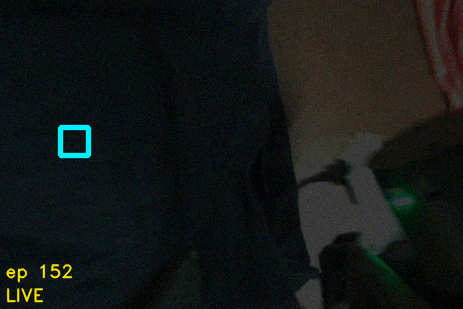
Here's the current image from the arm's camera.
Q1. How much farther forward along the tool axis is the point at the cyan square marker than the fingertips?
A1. Along the tool axis, the point at the cyan square marker sits beyond the tool tip by 5 inches.

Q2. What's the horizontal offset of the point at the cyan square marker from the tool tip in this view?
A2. Laterally, the point at the cyan square marker lies away from the gripper tips by 5 inches left.

